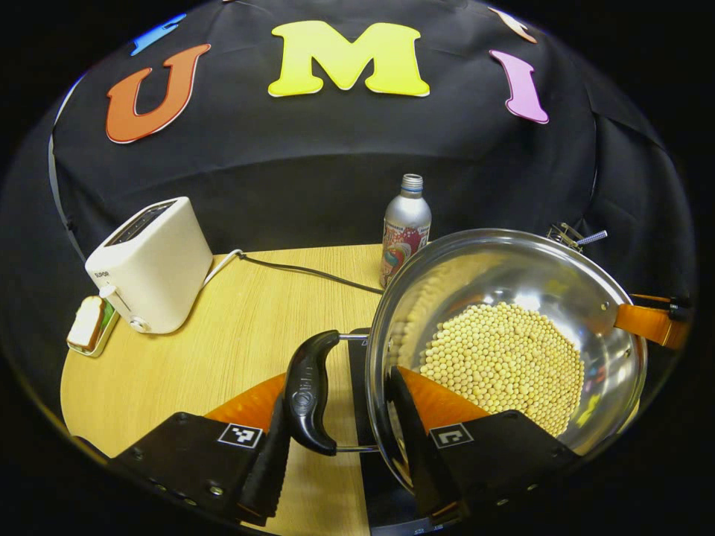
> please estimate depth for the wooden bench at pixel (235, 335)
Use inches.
About 10.7 inches from the camera.
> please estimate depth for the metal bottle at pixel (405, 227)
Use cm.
Depth: 26.6 centimetres.
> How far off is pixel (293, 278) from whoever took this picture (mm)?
It's about 366 millimetres away.
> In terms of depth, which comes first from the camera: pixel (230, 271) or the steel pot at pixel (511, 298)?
It's the steel pot at pixel (511, 298).
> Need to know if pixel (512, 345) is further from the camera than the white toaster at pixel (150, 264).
Nope.
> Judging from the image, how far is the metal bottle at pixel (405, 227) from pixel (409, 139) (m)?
About 0.301 metres apart.
